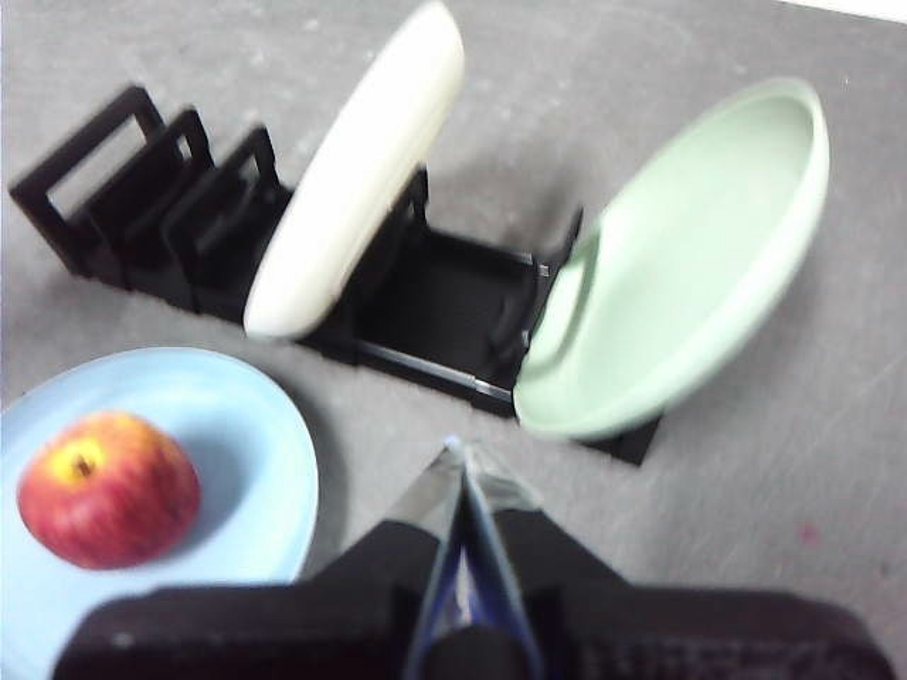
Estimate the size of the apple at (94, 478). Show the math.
Real size ~ 7.1 cm
Opposite edges: (55, 439), (165, 548)
Apparent size = sqrt((165 - 55)**2 + (548 - 439)**2) = 155 px
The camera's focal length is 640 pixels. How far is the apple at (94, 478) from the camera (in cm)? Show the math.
Depth = focal length * real size / apparent size = 640 * 7.1 / 155 = 29.3 cm
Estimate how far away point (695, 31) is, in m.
0.60
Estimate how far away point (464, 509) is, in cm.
11.0
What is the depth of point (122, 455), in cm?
28.9
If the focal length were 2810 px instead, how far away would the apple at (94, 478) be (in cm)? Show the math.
Depth = focal length * real size / apparent size = 2810 * 7.1 / 155 = 128.7 cm
